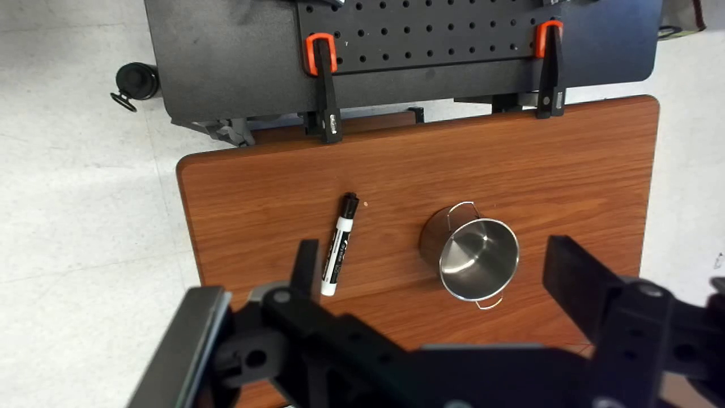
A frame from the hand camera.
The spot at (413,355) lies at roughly 0.085 m from the camera.
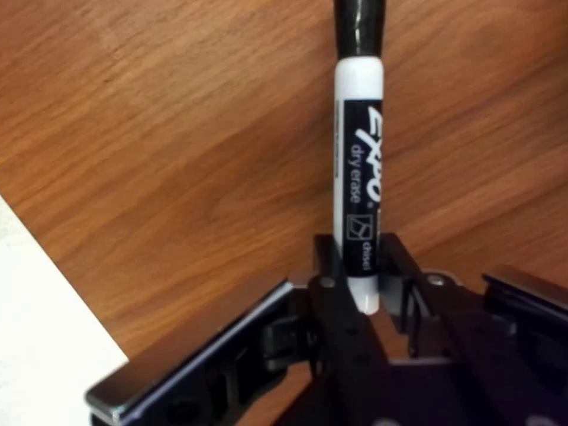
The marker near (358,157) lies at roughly 0.146 m from the camera.
